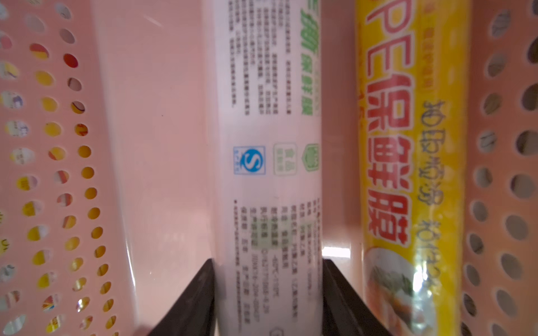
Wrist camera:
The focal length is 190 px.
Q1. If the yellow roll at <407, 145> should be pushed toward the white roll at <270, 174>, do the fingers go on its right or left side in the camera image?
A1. right

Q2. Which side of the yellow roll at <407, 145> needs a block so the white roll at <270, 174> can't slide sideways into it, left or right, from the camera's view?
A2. left

